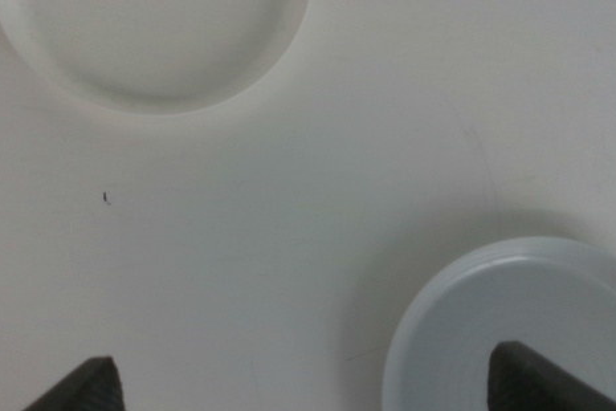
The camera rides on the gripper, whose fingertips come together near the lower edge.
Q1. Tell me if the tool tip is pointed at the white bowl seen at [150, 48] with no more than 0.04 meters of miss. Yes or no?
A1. no

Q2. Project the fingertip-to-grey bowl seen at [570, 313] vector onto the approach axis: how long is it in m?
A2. Around 0.209 meters forward.

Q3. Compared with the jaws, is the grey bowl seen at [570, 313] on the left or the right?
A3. Confirmed: right.

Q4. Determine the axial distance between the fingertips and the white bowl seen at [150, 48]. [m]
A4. Approximately 0.278 meters.

